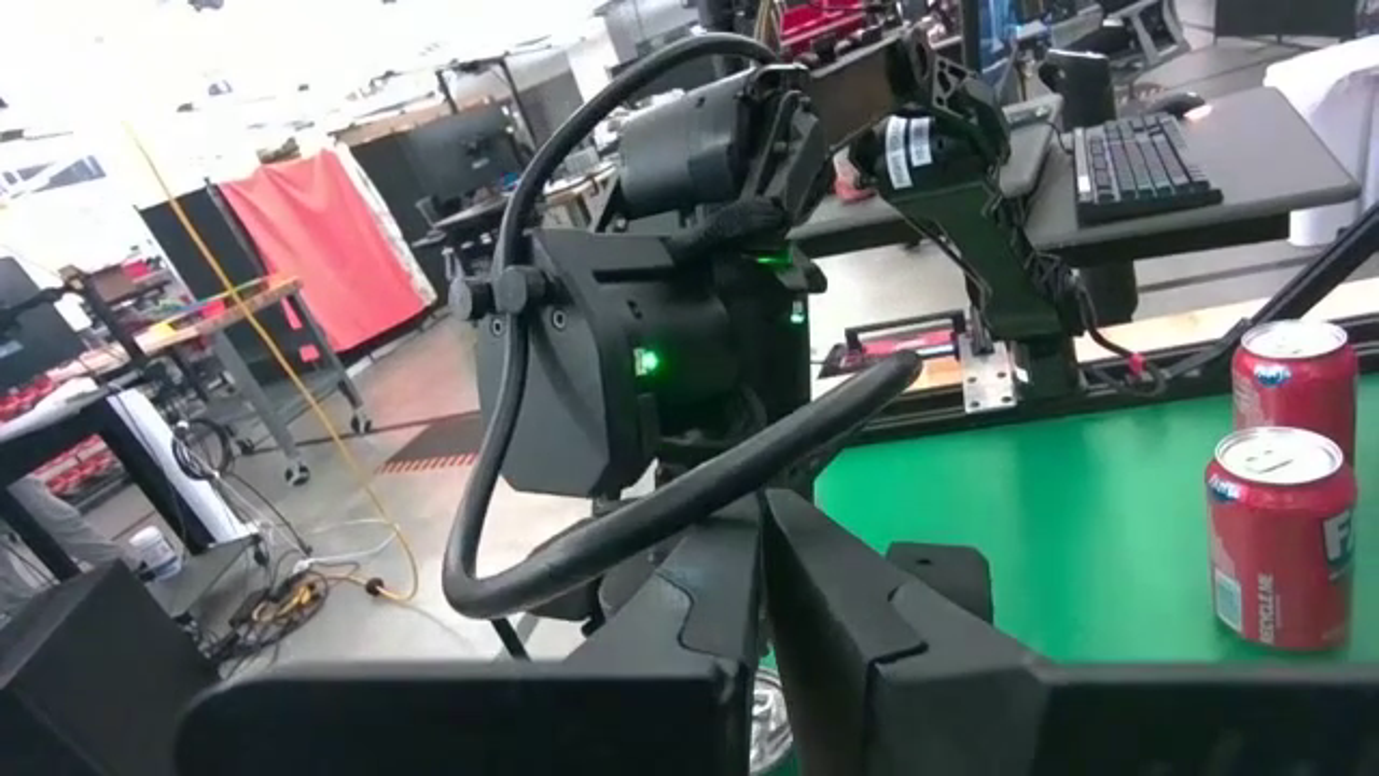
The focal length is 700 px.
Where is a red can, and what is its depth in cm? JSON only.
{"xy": [1280, 477], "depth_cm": 36.7}
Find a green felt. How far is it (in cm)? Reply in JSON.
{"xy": [1065, 494], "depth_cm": 57.9}
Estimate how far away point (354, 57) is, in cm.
496.8
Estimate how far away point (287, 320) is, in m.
3.99
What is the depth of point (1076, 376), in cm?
67.1
